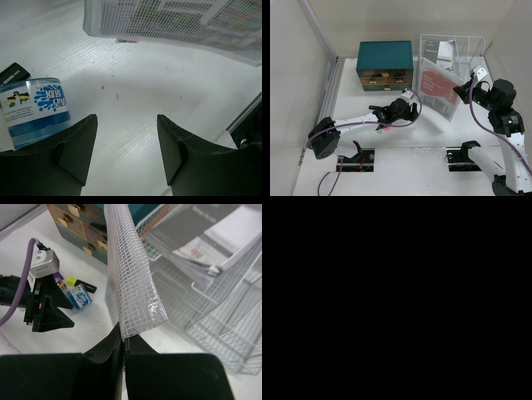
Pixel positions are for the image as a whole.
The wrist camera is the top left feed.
Question: Does the blue-labelled tub at 34,110 appear on the left or right relative to the tool tip? Use a full sentence.
Answer: Relative to the gripper, the blue-labelled tub at 34,110 is on the left.

Question: What is the projected distance from the fingertips to the blue-labelled tub at 34,110 along the approach direction? A rough figure will do. Use a full sentence.
Answer: Ignoring sideways offset, the blue-labelled tub at 34,110 is ahead of the fingertips along the tool axis by 10 mm.

